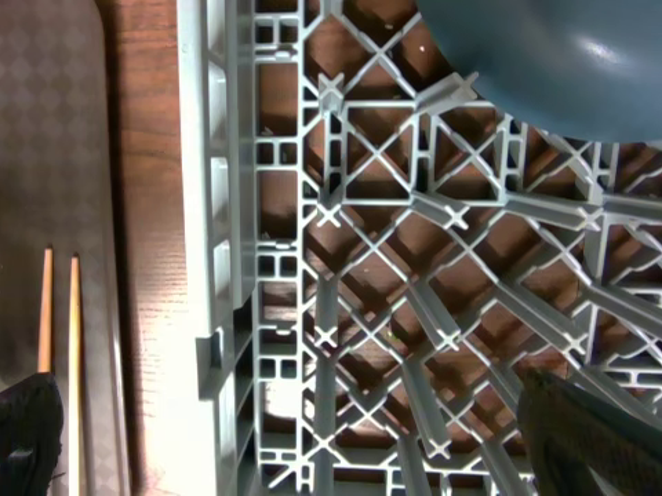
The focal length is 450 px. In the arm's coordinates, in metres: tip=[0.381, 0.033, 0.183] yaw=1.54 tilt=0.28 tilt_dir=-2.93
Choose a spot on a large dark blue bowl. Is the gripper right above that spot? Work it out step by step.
Large dark blue bowl: at (574, 69)
Going straight down, the gripper lands at: (317, 253)
Error right in the picture ≈ 0.101 m
Error up in the picture ≈ 0.090 m
Picture right, in the arm's axes = (cos(yaw), sin(yaw)) = (cos(1.54), sin(1.54)) = (0.031, 1.000)
Picture up, in the arm's axes = (-sin(yaw), cos(yaw)) = (-1.000, 0.031)
Move = error right × picture right + error up × picture up = 0.101 × (0.031, 1.000) + 0.090 × (-1.000, 0.031) = (-0.087, 0.104) m
Goal = tip + move = (0.381, 0.033) + (-0.087, 0.104) = (0.294, 0.137) m
Distance to move = √((-0.087)² + 0.104²) = 0.136 m
Lined up (within 0.02 m)? 0.136 ≥ 0.02, so no
